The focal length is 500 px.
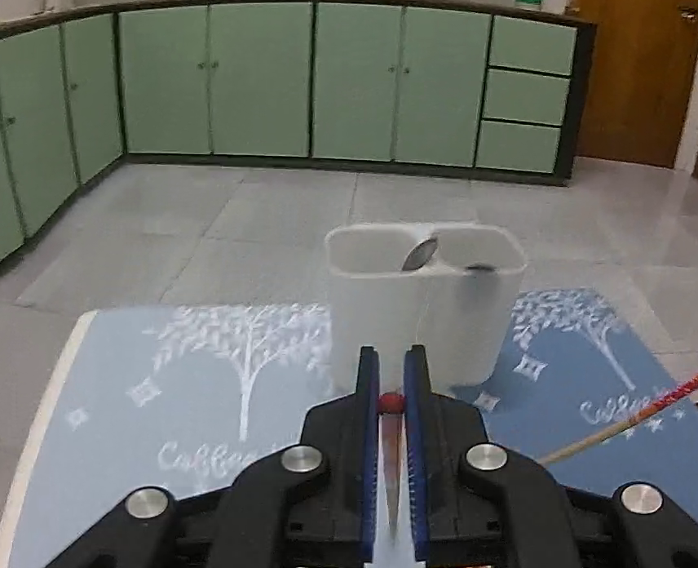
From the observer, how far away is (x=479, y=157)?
210.9 cm

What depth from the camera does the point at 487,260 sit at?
1.325 ft

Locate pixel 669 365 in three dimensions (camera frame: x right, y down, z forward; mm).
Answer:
(863, 245, 1153)

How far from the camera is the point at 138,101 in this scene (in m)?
2.087

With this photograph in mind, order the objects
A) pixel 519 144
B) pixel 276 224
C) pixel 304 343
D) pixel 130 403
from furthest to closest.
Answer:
1. pixel 519 144
2. pixel 276 224
3. pixel 304 343
4. pixel 130 403

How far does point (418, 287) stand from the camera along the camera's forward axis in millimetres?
353

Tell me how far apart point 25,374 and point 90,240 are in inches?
26.66

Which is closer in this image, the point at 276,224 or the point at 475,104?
the point at 276,224

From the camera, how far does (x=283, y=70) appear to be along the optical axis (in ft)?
6.459

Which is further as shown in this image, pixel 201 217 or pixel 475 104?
pixel 475 104

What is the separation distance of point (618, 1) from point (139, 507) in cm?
290.5

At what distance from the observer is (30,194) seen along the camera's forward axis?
1502 millimetres

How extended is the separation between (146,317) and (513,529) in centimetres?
48.0

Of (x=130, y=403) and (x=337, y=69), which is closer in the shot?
(x=130, y=403)

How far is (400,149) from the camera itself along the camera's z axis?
212.8 cm

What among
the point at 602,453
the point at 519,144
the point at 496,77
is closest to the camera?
the point at 602,453

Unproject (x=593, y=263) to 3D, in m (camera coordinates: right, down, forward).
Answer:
(0.841, -0.058, 1.584)

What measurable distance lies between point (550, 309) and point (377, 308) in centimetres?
24.9

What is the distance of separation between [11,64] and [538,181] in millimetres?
2211

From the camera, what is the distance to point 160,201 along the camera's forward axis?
6.200 ft

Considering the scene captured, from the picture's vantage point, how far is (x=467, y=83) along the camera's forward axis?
1.930 meters

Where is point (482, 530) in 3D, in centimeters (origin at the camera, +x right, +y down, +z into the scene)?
(1.9, 3.8, 6.8)

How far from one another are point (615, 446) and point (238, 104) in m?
2.073
